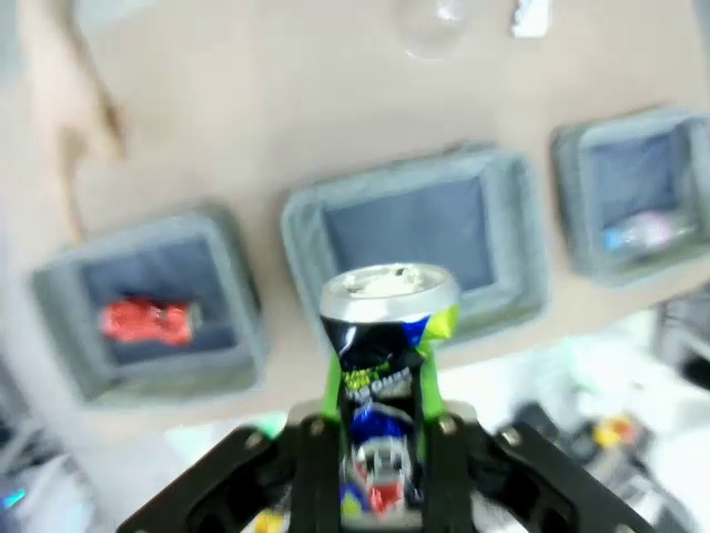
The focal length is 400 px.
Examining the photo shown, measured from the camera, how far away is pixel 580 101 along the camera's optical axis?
0.466m

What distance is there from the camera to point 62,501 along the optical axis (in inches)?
59.11

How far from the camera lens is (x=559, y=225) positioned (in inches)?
20.29

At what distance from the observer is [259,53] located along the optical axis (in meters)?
0.416

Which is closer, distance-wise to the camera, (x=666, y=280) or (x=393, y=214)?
(x=393, y=214)

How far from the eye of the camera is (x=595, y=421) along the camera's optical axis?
0.794m

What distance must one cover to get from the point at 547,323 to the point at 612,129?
29.9 centimetres

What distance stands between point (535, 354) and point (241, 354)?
56.1 centimetres

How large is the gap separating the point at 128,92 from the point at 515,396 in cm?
86.3

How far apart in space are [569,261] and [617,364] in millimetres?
313

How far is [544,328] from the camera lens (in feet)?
1.852

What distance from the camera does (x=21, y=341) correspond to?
4.471ft

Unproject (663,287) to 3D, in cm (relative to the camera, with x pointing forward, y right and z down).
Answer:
(57.1, 54.0, 2.6)

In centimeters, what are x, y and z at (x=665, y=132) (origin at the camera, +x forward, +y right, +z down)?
(47.6, 48.1, -22.0)

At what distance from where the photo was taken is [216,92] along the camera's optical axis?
424mm

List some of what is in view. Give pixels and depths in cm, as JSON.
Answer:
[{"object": "can", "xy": [388, 322], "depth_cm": 12.0}]

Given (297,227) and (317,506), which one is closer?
(317,506)

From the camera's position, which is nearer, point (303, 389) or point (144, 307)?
point (144, 307)
